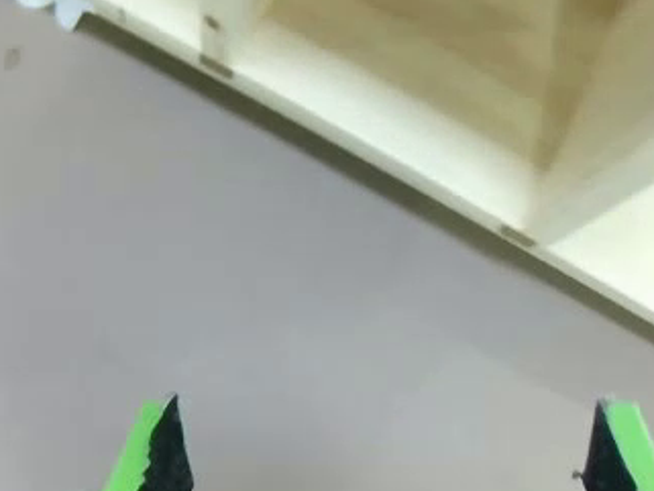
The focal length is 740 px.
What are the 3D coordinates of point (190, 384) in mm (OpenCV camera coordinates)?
(-78, 79, 412)

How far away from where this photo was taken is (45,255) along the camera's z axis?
417 millimetres

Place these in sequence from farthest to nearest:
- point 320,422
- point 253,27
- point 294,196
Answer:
1. point 294,196
2. point 320,422
3. point 253,27

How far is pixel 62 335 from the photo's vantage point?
408mm

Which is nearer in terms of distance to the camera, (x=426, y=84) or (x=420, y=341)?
(x=426, y=84)

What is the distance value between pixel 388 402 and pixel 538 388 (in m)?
0.096

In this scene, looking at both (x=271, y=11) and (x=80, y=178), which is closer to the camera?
(x=271, y=11)

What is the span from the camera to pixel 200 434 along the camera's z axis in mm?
406

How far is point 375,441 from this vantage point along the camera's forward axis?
41.8 centimetres

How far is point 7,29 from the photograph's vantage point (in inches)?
17.58

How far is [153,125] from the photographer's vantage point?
44.5 centimetres

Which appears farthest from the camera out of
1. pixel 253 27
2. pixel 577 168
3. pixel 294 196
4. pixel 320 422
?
pixel 294 196

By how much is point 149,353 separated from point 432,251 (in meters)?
0.181

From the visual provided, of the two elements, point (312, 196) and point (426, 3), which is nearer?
point (426, 3)

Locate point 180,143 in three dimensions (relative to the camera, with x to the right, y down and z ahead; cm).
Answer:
(-9.1, -6.2, 44.5)

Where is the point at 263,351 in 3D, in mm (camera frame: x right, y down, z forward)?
(-37, 61, 422)

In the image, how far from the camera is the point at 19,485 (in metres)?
0.383

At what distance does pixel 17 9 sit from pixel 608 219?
1.328ft

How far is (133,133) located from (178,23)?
8.6 cm

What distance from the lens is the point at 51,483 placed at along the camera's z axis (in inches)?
15.18

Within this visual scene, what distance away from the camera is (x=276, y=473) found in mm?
406

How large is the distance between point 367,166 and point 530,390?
6.80 inches

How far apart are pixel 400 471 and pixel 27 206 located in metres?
0.272
